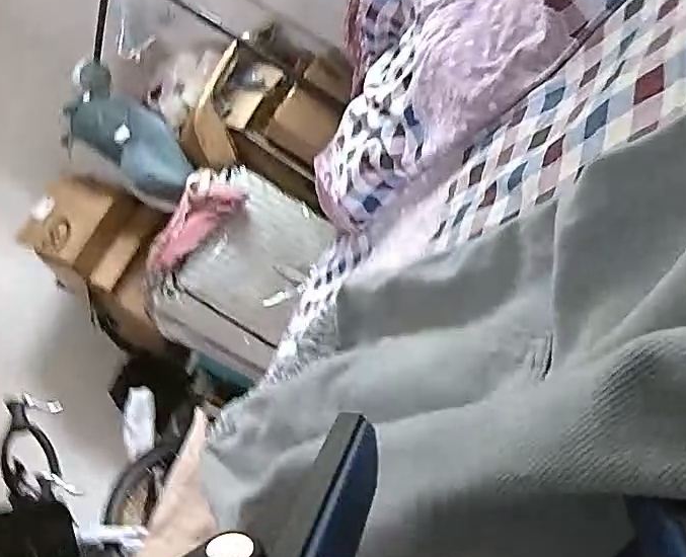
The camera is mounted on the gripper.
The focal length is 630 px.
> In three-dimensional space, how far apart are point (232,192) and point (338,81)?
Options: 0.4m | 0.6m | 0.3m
0.4m
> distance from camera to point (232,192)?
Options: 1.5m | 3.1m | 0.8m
1.5m
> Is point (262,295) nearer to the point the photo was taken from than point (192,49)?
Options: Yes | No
Yes
